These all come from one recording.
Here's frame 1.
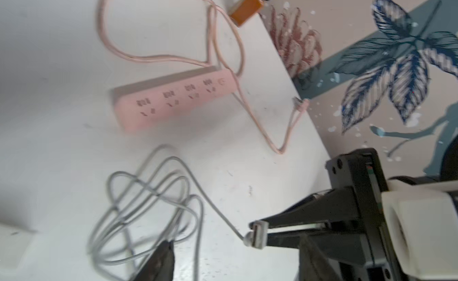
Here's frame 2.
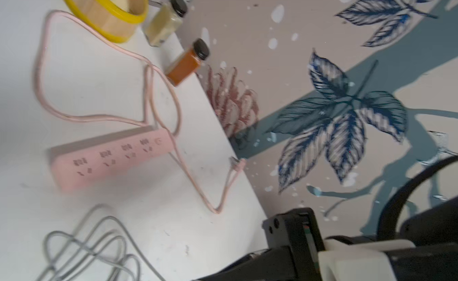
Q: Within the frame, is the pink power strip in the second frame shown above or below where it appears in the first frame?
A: below
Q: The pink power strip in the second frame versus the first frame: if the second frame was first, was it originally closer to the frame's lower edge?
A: yes
